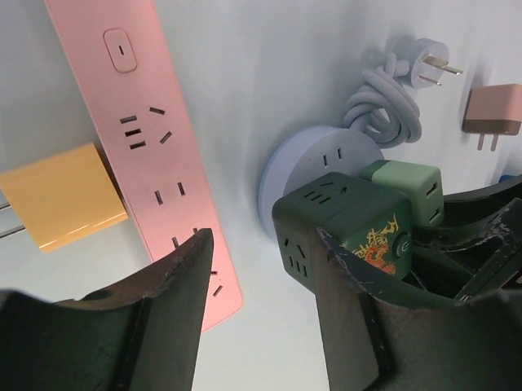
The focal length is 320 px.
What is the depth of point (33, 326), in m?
0.040
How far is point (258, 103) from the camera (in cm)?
21.0
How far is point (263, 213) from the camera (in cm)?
22.7
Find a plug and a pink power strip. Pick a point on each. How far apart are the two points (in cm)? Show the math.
Plug: at (419, 181), depth: about 18.8 cm
Pink power strip: at (112, 40), depth: about 14.0 cm
Difference across the image: about 17.1 cm
Depth difference = 18.8 - 14.0 = 4.8 cm
Distance = sqrt(difference across the image^2 + depth difference^2) = sqrt(17.1^2 + 4.8^2) = 17.8 cm
